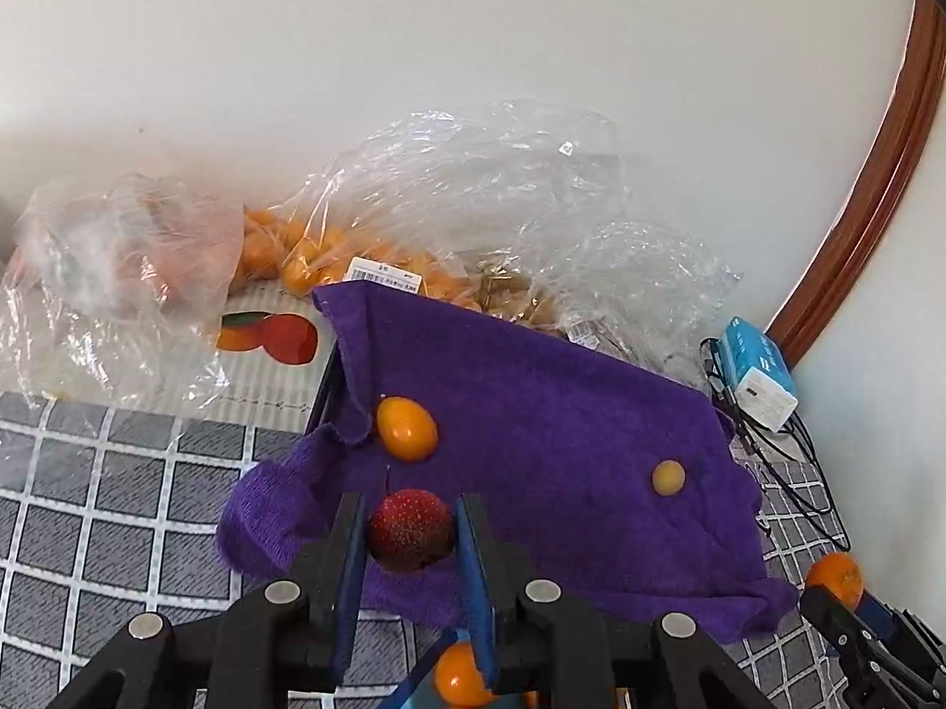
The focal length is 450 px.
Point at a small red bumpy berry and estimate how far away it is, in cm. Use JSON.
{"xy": [410, 529], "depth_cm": 10.6}
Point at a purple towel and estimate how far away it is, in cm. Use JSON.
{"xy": [554, 429], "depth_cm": 31.6}
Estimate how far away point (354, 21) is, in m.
0.275
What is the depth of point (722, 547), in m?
0.271
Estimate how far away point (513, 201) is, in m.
0.365
